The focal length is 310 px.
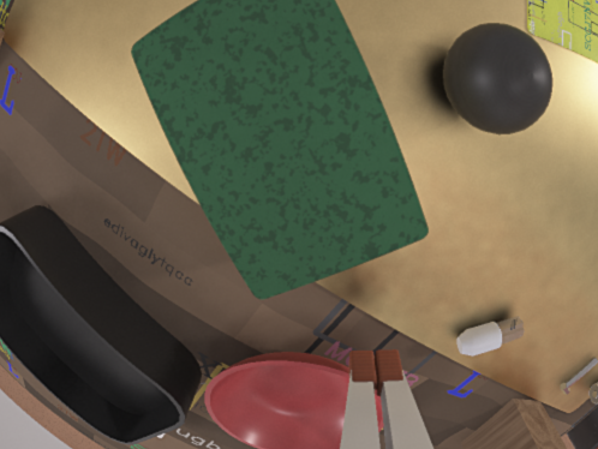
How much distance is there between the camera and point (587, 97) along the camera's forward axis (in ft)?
0.30

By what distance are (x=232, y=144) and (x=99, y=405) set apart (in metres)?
0.26

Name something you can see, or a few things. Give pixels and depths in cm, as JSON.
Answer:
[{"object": "ball", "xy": [497, 78], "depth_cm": 6.7}, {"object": "bowl", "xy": [283, 402], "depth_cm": 17.2}, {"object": "sponge", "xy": [280, 127], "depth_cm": 7.9}, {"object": "tray", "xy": [72, 343], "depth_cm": 18.2}, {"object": "hex key", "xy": [578, 375], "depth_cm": 15.4}, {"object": "plug", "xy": [490, 336], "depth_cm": 13.0}]

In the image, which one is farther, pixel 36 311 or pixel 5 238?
pixel 36 311

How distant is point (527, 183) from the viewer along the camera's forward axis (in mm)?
111

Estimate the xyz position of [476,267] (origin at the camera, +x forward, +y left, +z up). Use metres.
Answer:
(0.129, -0.084, -0.021)

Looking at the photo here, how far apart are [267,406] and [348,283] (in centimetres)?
10.5

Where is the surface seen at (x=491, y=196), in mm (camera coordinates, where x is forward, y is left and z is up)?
(116, -84, 12)

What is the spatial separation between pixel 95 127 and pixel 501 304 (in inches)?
8.88

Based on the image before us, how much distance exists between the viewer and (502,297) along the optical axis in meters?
0.13

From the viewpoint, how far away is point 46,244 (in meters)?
0.13

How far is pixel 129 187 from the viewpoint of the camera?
132 mm

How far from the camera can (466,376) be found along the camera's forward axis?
160 mm

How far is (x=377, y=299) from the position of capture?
13.9 cm

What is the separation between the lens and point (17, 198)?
14.4 centimetres

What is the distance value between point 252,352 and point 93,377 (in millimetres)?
160
